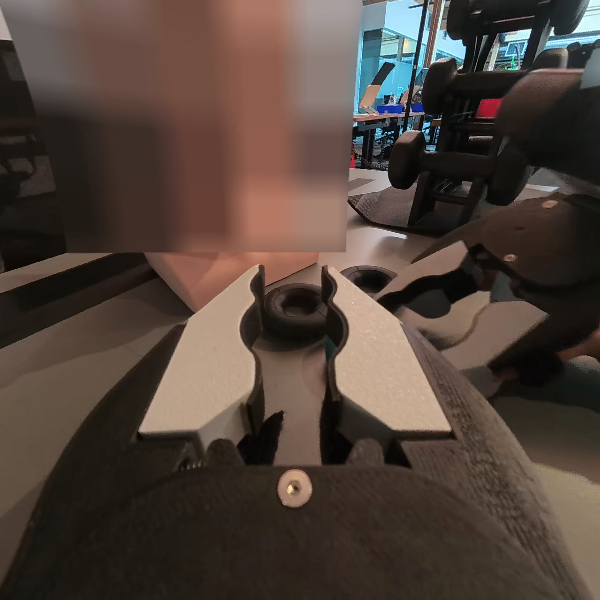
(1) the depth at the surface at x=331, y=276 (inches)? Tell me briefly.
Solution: Measured from the camera, the surface at x=331, y=276 is 4.9 inches away.
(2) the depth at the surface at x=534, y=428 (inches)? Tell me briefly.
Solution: Measured from the camera, the surface at x=534, y=428 is 7.0 inches away.
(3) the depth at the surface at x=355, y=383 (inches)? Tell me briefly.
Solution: Measured from the camera, the surface at x=355, y=383 is 3.0 inches away.
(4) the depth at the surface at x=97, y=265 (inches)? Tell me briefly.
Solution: Measured from the camera, the surface at x=97, y=265 is 14.7 inches away.
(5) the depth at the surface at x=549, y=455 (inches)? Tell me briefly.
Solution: Measured from the camera, the surface at x=549, y=455 is 6.4 inches away.
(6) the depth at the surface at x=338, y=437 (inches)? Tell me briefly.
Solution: Measured from the camera, the surface at x=338, y=437 is 6.9 inches away.
